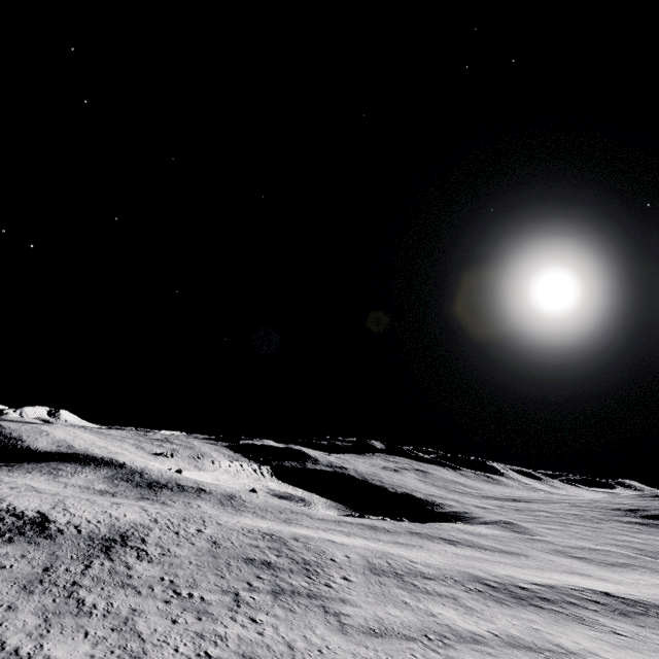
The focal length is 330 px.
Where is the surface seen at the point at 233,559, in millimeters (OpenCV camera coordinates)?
(-9679, 23136, 33125)

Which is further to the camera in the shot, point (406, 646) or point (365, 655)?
point (406, 646)

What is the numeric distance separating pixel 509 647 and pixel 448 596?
9.80 m

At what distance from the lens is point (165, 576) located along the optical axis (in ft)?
89.4

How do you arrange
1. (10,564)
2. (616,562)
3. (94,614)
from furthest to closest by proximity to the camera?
(616,562), (10,564), (94,614)

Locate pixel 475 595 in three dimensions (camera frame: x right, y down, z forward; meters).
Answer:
(14.13, 25.81, 31.95)

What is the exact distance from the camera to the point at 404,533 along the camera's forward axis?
242ft

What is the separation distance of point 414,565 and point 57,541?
124 feet

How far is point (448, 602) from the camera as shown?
96.3ft

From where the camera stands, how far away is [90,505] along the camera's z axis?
44125 mm

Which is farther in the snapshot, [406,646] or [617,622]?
[617,622]

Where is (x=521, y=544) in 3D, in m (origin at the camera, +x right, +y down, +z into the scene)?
(45.24, 50.58, 77.62)

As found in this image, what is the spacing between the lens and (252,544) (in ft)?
127

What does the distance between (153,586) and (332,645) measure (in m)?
14.7

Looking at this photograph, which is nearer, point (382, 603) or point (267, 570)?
point (382, 603)

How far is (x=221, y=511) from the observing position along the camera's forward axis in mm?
73062

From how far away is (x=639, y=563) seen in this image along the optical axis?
70938mm

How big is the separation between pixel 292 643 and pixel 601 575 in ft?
216

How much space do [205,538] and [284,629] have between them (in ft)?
70.7

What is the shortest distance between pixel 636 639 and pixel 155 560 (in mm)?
40366

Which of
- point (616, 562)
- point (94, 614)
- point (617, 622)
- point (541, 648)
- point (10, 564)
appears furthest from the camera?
point (616, 562)

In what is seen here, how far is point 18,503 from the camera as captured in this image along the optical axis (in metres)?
39.1

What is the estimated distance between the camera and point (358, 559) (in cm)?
3884
